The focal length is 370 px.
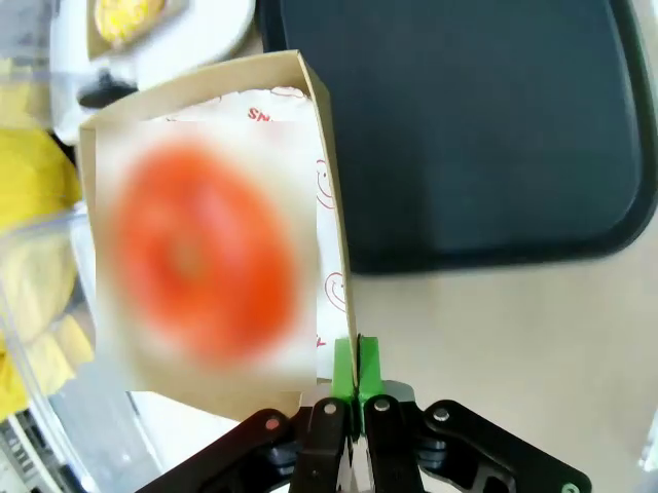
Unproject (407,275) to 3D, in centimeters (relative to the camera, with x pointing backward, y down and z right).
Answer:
(-27.0, 0.7, 5.2)

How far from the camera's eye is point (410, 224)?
0.26 m

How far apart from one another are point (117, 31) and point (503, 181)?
36.2cm

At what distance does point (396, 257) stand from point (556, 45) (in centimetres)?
19.2

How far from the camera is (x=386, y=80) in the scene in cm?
23.2

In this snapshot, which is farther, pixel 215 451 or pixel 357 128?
pixel 357 128

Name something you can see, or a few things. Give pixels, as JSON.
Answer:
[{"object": "donut", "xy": [196, 252]}, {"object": "cardboard wall", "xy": [327, 165]}]

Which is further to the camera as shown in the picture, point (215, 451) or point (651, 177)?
point (651, 177)

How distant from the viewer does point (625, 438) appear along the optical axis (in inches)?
9.35

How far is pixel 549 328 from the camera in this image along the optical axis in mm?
243

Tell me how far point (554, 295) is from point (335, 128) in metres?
0.20

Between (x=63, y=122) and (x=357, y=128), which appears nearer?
(x=357, y=128)

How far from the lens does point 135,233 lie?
0.603 feet

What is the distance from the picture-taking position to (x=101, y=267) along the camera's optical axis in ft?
0.63

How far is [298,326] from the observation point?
0.18m

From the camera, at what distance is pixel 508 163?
0.22 meters

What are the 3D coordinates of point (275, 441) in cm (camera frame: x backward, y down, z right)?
(-9.2, 4.8, -1.7)

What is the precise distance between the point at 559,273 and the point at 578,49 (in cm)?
15.9
